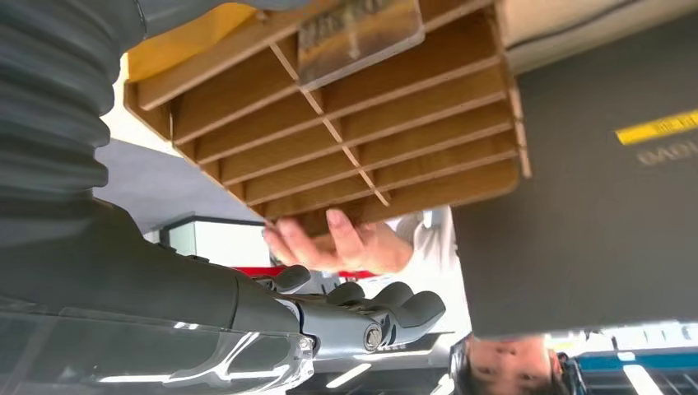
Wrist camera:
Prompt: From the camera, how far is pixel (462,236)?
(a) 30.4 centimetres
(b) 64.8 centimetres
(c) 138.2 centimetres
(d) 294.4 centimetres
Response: a

